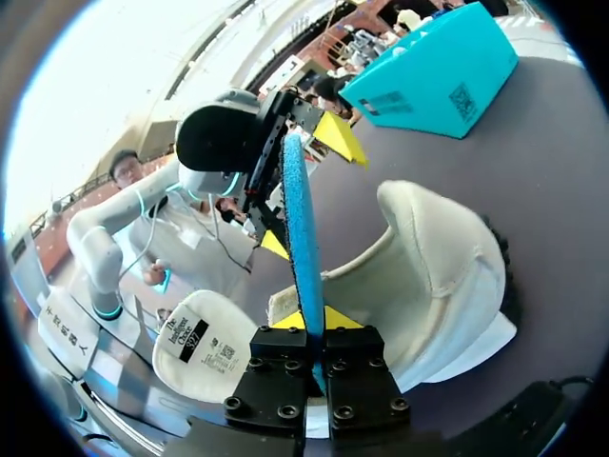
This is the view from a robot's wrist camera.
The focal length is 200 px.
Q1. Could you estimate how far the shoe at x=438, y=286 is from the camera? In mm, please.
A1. 66 mm

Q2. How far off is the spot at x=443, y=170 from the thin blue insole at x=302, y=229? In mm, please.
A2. 230 mm

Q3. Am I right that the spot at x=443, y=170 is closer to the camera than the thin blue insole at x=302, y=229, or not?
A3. No

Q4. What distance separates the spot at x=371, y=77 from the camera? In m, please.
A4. 0.242 m

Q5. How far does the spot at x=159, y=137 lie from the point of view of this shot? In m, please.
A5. 3.896 m

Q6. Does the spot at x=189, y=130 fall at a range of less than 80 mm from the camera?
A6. No

